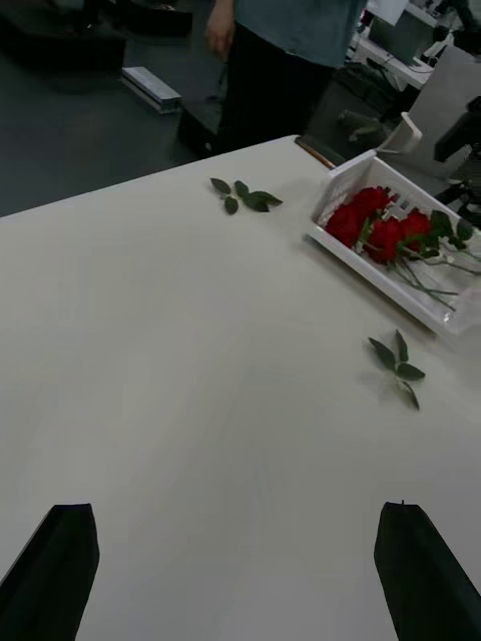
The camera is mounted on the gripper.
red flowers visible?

yes

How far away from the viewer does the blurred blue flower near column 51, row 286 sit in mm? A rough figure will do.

This photo doesn't show any blurred blue flower.

